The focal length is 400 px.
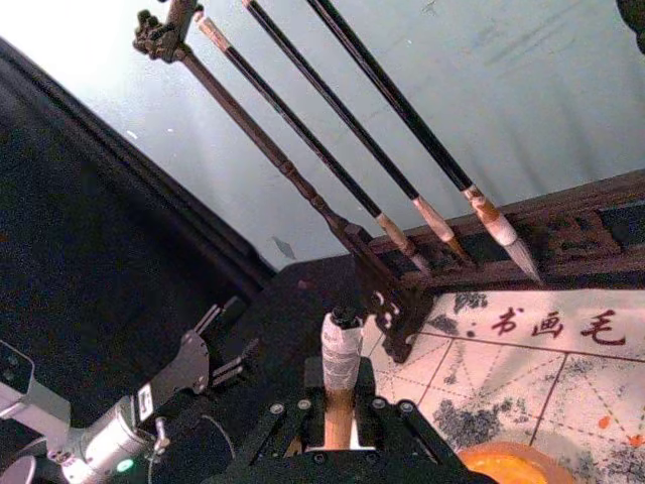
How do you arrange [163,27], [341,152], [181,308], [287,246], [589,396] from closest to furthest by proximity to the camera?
[589,396], [163,27], [341,152], [287,246], [181,308]

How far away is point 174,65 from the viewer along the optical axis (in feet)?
1.842

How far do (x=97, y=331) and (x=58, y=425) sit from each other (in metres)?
0.581

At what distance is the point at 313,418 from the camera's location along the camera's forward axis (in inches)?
5.79

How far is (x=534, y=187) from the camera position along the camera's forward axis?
35.9cm

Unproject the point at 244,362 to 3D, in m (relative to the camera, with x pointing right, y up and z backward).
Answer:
(-0.071, -0.112, -0.370)

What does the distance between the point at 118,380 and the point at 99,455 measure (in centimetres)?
56.0

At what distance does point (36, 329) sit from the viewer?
2.689 feet

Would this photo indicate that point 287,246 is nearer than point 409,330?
No

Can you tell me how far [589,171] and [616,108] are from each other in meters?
0.060

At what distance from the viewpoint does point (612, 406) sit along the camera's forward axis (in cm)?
21.7

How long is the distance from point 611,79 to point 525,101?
5.6cm

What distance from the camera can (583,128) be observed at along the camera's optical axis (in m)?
0.293

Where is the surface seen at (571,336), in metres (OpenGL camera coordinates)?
(0.169, -0.063, -0.264)

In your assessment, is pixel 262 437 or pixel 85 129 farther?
pixel 85 129

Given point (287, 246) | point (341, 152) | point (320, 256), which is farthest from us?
point (287, 246)

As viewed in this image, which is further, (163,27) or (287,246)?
(287,246)

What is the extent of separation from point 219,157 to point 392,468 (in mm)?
668

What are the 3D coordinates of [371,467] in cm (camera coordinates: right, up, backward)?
(1.3, -5.9, -10.4)

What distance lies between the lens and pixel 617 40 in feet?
0.792

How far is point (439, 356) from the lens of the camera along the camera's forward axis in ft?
1.131

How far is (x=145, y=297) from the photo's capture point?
0.902 metres

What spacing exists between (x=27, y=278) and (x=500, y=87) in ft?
3.062
